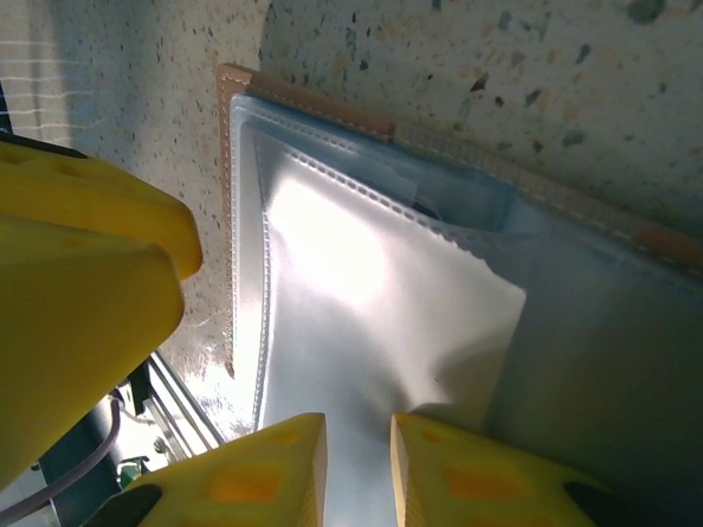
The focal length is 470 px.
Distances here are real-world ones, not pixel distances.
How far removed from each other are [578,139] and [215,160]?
0.365 feet

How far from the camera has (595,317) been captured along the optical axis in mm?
61

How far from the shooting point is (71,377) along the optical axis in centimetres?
6.6

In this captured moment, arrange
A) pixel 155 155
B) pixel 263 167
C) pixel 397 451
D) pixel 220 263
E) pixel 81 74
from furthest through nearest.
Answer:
pixel 81 74, pixel 155 155, pixel 220 263, pixel 263 167, pixel 397 451

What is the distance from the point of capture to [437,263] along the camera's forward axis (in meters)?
0.078

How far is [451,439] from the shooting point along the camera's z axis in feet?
0.251

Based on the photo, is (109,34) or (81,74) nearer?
(109,34)

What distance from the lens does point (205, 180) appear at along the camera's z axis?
155 mm

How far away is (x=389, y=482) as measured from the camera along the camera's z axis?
0.341ft

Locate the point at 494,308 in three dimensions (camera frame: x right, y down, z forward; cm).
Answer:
(2.2, 0.7, 7.2)

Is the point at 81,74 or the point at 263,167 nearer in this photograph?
the point at 263,167

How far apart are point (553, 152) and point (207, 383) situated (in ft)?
0.603

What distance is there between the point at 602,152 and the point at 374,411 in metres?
0.069

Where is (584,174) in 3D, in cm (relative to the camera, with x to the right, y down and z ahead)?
(3.2, -1.2, 6.3)

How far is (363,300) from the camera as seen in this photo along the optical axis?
0.095 metres

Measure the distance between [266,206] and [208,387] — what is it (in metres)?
0.124

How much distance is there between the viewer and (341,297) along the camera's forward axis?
0.100 m

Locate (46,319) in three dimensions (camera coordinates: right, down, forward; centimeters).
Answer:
(-4.1, 0.7, 6.2)

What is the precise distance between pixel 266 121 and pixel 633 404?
0.090 meters

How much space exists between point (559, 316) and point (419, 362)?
0.029 m

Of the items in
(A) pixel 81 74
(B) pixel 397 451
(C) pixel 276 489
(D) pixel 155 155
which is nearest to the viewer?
(C) pixel 276 489

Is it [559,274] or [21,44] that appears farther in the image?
[21,44]

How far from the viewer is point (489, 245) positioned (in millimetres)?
70
